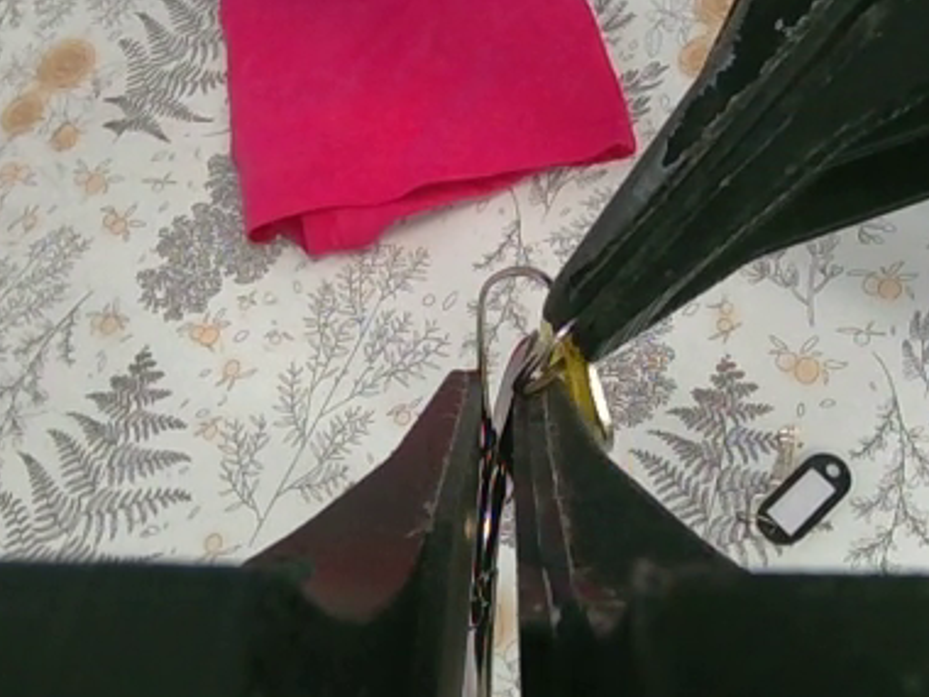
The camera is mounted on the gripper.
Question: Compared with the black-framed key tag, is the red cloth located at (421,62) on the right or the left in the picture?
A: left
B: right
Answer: A

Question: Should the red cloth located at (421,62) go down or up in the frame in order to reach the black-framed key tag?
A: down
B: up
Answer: A

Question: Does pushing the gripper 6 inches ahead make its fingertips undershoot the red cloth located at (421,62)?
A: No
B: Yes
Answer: B

